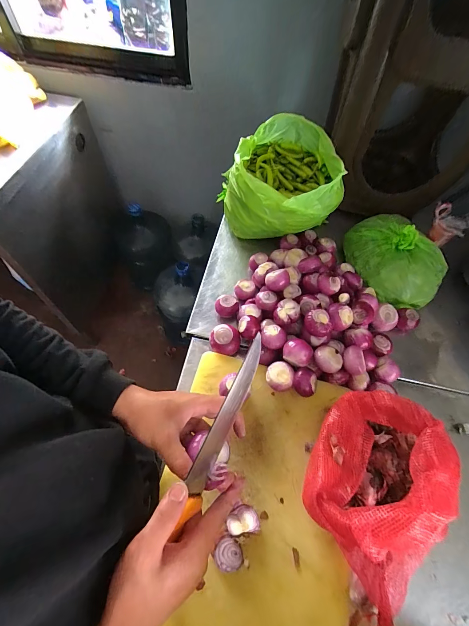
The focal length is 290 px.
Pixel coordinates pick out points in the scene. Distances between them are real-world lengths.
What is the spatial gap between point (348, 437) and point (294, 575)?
0.661ft

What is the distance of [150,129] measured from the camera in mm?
1203

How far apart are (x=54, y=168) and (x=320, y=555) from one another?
46.21 inches

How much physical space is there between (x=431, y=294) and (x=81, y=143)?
1219 mm

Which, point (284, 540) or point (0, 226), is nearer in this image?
point (284, 540)

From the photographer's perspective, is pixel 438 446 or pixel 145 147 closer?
pixel 438 446

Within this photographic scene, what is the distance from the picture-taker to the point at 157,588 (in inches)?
9.98

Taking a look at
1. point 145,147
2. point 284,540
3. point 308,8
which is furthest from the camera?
point 145,147

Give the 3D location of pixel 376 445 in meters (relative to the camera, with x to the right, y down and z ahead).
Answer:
(0.245, 0.228, 0.497)

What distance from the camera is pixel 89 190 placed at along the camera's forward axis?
1.13 meters

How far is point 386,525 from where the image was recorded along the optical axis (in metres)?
0.34

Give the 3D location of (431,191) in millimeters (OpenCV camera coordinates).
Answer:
(493, -302, 720)

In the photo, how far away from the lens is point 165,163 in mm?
1415

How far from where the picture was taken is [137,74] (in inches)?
36.34

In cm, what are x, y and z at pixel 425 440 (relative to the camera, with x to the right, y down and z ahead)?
(26.3, 17.5, 39.7)

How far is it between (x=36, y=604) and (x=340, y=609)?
39.5 centimetres

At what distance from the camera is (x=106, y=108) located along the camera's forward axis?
1.02 m

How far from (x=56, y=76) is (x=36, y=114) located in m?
0.14

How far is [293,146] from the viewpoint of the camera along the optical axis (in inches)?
26.43

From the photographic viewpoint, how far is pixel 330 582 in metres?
0.40

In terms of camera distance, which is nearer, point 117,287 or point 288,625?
point 288,625

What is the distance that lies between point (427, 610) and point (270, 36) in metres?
1.21

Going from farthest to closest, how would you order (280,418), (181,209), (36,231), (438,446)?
(181,209) → (36,231) → (280,418) → (438,446)
